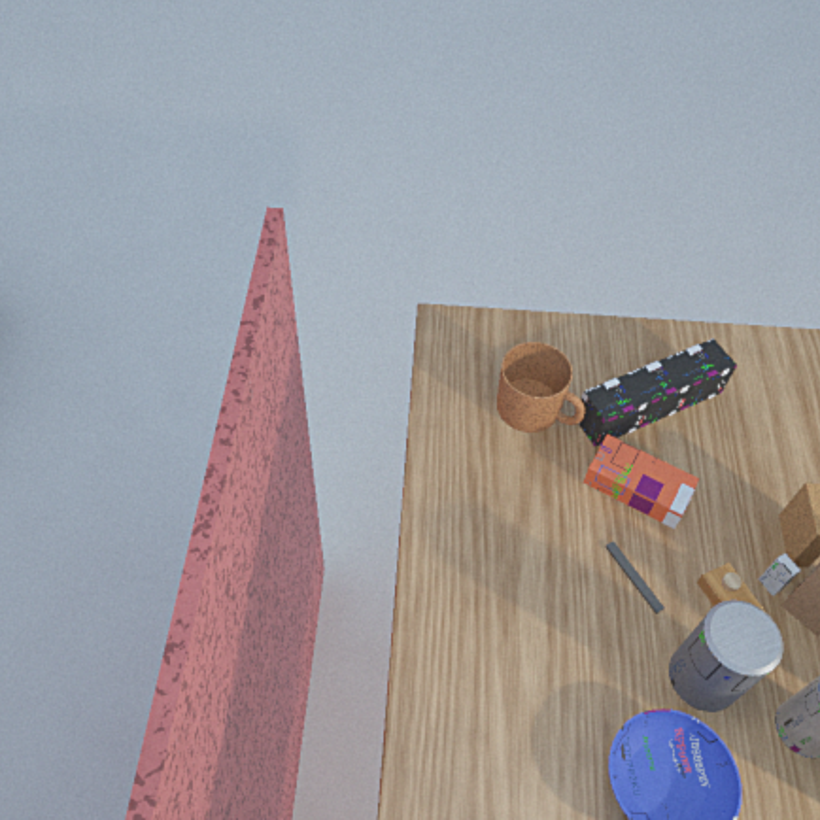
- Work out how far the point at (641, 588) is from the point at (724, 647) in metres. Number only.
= 0.156
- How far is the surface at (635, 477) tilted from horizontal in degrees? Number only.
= 1
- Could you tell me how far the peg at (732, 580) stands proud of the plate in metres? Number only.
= 0.009
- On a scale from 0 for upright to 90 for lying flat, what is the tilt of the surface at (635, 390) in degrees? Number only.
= 90
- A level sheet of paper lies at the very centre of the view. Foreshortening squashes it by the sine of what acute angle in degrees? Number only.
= 56
